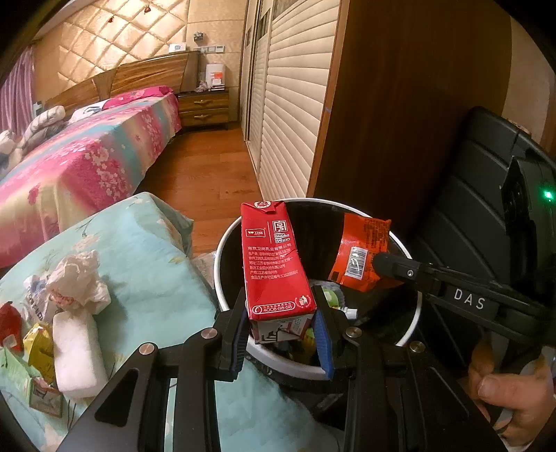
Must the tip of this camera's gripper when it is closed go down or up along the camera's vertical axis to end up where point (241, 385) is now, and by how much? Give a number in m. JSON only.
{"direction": "down", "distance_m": 0.073}

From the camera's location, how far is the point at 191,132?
182.0 cm

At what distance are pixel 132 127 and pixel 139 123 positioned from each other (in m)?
0.085

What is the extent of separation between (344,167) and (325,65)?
0.216 metres

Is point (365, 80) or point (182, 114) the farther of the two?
point (182, 114)

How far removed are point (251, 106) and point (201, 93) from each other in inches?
28.25

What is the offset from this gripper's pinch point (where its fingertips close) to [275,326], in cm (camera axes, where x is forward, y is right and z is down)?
(-3.2, -0.1, 0.7)

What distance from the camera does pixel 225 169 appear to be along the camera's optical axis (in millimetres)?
1320

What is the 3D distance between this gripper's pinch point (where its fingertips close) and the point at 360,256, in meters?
0.071

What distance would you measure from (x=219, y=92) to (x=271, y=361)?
2174mm

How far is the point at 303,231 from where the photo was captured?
0.827 feet

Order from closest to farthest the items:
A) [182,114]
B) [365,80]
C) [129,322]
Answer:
[129,322] → [365,80] → [182,114]

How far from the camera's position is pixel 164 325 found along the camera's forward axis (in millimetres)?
158

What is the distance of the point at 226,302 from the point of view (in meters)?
0.153

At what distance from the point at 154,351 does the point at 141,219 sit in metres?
0.234

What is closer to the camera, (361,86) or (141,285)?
(141,285)

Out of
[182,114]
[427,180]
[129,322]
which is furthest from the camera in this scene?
[182,114]

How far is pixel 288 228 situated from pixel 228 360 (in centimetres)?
8.2

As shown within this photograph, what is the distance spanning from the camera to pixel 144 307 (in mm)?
165

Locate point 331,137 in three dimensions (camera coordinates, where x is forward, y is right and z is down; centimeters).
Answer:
(30.5, 8.1, -15.7)

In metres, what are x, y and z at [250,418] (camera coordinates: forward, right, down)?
(0.115, -0.020, 0.127)

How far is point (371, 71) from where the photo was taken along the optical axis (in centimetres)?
22.8

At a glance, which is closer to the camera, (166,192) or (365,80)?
(365,80)

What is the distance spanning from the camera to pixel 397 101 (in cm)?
27.0

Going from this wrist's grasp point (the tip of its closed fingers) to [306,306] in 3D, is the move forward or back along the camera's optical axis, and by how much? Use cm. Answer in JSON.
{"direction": "back", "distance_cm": 3.5}

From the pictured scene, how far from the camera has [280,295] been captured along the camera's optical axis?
0.324 ft

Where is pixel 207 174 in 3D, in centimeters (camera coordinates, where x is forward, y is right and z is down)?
(126.8, -43.9, -40.0)
